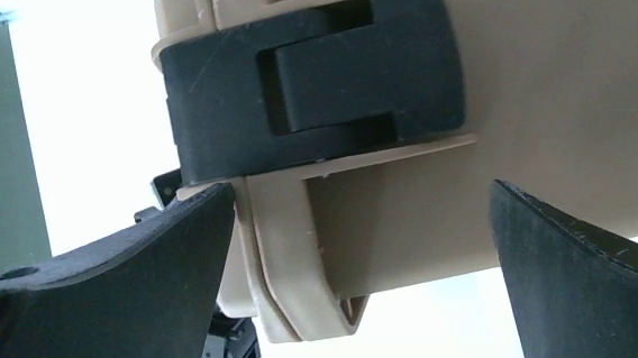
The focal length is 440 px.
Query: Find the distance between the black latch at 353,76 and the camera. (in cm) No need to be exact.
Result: about 13 cm
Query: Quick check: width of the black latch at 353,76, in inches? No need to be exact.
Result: about 2 in
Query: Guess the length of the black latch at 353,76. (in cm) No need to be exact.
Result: about 9 cm
